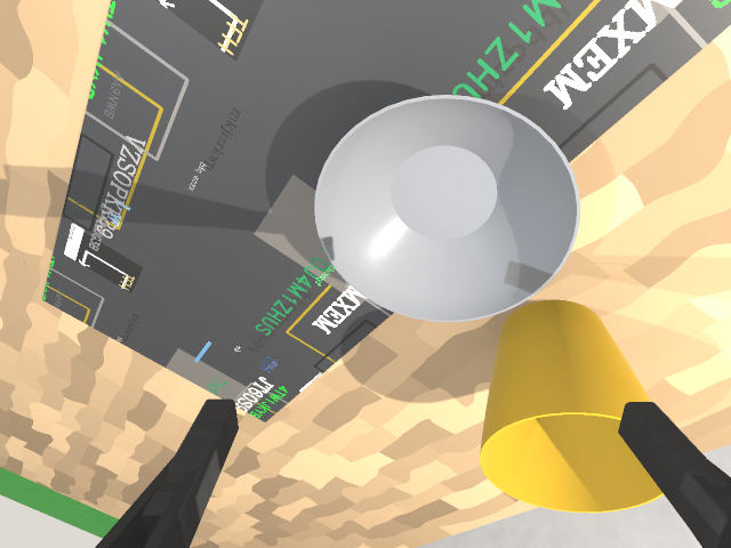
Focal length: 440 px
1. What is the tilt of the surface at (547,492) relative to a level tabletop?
84 degrees
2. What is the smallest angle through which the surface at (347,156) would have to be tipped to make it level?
50 degrees
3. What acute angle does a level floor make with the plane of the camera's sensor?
40 degrees
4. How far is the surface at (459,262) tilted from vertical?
50 degrees
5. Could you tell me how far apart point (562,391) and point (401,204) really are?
12.4 centimetres
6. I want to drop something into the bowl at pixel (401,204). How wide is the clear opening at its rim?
12.1 centimetres
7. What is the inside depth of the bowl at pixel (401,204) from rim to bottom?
3.3 centimetres
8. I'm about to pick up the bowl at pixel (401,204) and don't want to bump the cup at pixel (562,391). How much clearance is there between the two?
2.5 centimetres
